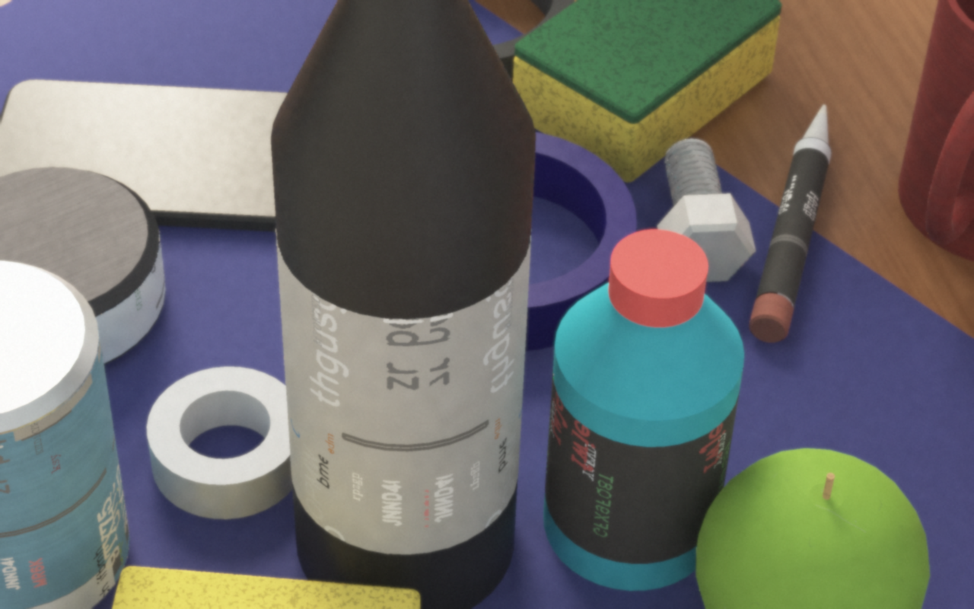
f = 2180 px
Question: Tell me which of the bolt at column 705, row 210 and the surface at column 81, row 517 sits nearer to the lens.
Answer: The surface at column 81, row 517.

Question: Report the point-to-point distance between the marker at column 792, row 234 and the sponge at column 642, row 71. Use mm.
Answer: 92 mm.

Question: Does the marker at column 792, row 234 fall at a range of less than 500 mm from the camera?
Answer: No.

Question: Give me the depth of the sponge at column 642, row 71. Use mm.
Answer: 874 mm.

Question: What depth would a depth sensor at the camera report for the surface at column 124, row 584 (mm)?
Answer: 692 mm.

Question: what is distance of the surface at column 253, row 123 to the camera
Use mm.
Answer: 892 mm.

